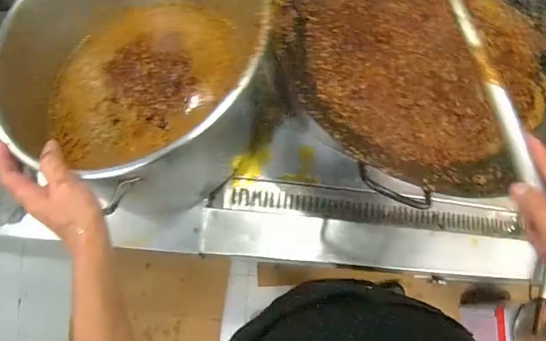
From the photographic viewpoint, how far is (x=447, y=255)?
2.535 feet

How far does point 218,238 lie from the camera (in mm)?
764

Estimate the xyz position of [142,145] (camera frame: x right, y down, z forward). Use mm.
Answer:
(-194, -41, 627)

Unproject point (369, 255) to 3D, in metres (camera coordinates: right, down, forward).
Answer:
(0.173, 0.151, 0.762)

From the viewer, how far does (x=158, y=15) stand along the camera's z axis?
0.704 m

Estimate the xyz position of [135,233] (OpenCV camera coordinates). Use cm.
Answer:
(-24.4, 9.8, 73.5)

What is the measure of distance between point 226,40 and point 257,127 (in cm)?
16.8

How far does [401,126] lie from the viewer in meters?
0.640

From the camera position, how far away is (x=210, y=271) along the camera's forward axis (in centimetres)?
184.1

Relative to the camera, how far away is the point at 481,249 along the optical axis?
2.523 ft

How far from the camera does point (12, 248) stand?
1.484 m

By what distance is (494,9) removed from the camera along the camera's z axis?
2.555ft

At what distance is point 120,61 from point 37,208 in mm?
330

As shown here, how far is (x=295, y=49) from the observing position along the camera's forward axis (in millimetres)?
656
